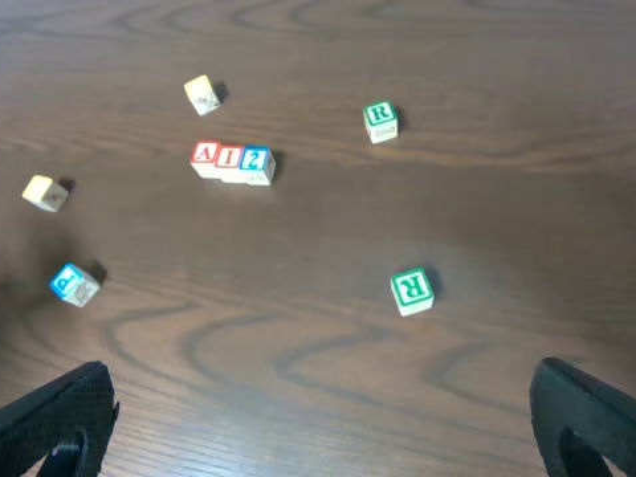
Q1. What's the grasp width for the block at <408, 284>? (Unit: mm) Format: JSON
A1. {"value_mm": 31}

